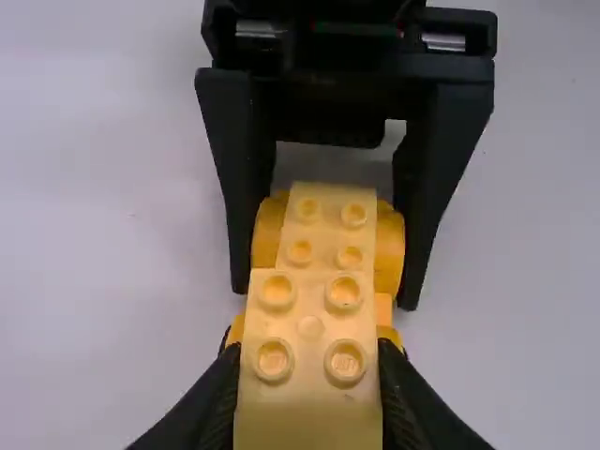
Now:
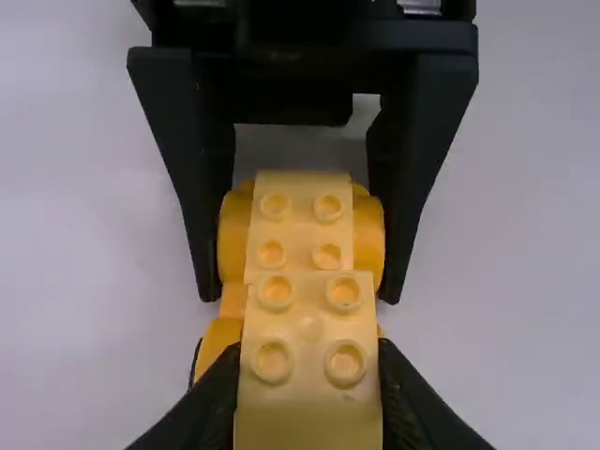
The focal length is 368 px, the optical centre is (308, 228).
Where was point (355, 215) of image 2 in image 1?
[378, 224]
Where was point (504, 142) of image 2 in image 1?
[526, 166]
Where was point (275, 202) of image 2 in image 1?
[306, 207]
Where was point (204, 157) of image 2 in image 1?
[248, 160]
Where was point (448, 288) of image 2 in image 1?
[467, 298]
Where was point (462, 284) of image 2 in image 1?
[481, 296]
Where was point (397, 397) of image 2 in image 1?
on the gripper
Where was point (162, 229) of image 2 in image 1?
[201, 229]
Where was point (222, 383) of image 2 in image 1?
on the gripper
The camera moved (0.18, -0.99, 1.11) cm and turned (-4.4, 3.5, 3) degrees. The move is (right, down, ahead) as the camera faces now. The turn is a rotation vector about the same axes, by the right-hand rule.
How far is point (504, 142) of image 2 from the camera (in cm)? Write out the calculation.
Same point in image 1: (526, 166)
Lens distortion: small
With the camera's turn undone = (526, 166) rotated by (4.4, -3.5, -3) degrees = (496, 128)
Shift in y = 128 - 142 = -14 px
Pixels from centre = 128 - 228 = -100 px
Depth = (focal length × move down - pixels from centre × move ahead) / shift = (368 × (-0.99) - (-100) × 1.11) / (-14) = (-364.32 - (-111)) / (-14) = -253.32 / (-14) = 18.1 cm
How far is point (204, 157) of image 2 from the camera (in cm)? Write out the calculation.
Same point in image 1: (248, 160)
Lens distortion: small
With the camera's turn undone = (248, 160) rotated by (4.4, -3.5, -3) degrees = (219, 133)
Shift in y = 133 - 157 = -24 px
Pixels from centre = 133 - 228 = -95 px
Depth = (focal length × move down - pixels from centre × move ahead) / shift = (368 × (-0.99) - (-95) × 1.11) / (-24) = (-364.32 - (-105.45)) / (-24) = -258.87 / (-24) = 10.8 cm
